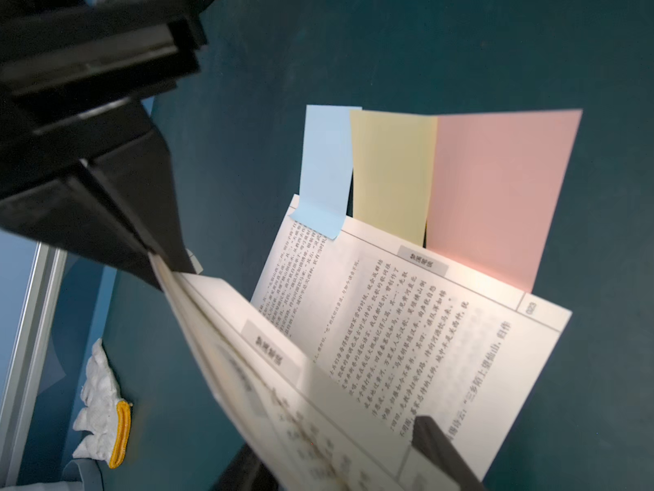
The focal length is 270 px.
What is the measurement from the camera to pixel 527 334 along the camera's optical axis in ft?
0.368

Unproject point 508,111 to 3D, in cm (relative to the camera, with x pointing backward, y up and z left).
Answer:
(-13.3, 6.3, -9.2)

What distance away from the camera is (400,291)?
152 mm

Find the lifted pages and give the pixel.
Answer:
(224, 336)

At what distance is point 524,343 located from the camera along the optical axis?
4.42 inches

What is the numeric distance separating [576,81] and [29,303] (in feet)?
2.030

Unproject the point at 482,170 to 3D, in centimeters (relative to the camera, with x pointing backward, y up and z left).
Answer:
(-13.6, 3.6, -8.0)

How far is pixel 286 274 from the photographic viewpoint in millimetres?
212

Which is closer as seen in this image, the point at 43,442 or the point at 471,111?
the point at 471,111

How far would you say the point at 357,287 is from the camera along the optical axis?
17.0 centimetres

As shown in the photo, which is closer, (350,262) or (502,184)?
(502,184)

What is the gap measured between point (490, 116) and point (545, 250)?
7.0cm

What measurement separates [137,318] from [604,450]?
453mm

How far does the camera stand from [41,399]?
1.371 feet

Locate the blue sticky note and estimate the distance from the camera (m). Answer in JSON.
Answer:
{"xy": [325, 170], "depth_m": 0.205}

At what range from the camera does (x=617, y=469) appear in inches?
3.50

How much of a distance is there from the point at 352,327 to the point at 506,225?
0.100 metres

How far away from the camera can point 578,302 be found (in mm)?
103

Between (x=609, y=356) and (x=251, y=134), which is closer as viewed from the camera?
(x=609, y=356)
